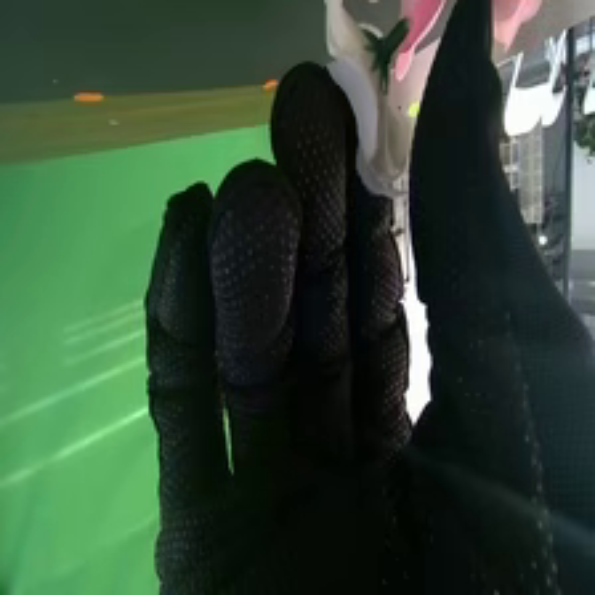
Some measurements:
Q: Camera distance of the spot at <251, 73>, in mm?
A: ~260 mm
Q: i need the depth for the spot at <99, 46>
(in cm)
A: ~17.8 cm
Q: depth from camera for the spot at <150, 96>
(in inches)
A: ~9.6 in
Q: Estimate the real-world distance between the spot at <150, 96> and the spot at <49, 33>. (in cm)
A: ~8.8 cm
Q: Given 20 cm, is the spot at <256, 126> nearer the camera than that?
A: no
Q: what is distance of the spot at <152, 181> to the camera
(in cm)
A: ~36.4 cm
